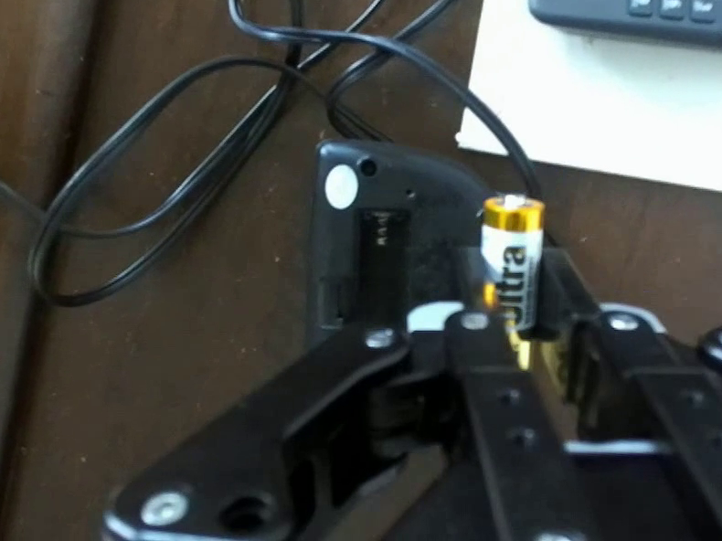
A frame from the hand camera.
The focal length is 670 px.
Q1. From this photo, how wide is the battery?
A1. 1.2cm

Q2. What's nearer the camera in this picture, the battery or the pale book?
A2. the battery

Q3. I'd like the real length of the battery, please.
A3. 2.8cm

